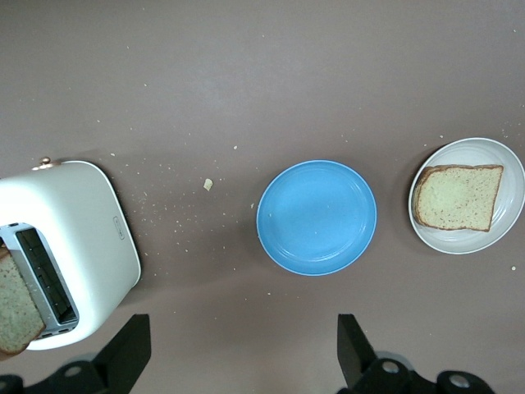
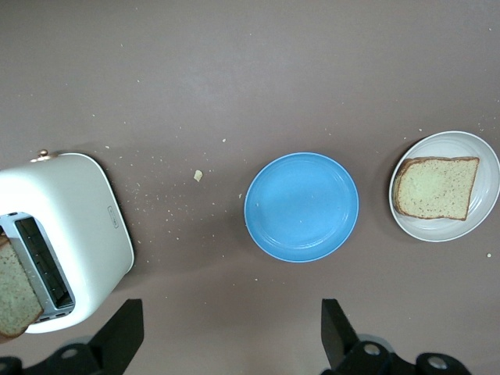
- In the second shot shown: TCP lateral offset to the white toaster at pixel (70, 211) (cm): left 23
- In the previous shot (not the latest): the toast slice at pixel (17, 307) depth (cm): 37
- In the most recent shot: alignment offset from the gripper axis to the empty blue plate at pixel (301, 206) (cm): right 10; up 0
